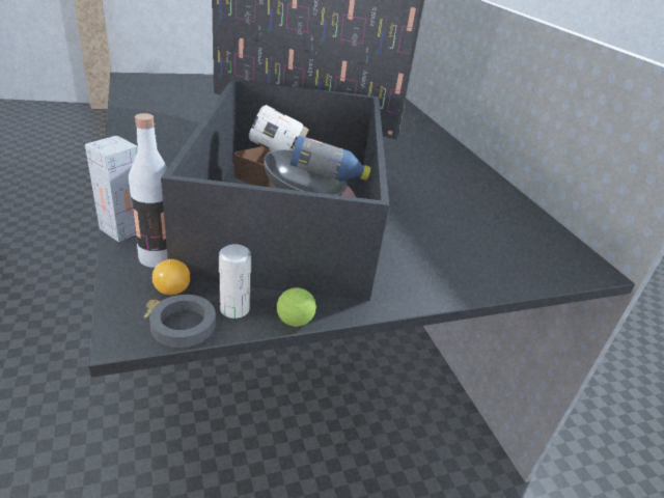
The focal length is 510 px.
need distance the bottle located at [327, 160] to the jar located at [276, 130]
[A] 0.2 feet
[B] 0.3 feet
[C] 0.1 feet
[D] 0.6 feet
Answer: D
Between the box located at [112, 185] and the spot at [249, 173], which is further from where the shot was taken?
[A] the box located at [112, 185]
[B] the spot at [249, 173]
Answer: B
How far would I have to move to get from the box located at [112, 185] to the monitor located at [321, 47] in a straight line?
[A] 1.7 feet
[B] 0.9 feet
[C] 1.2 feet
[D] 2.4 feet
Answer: D
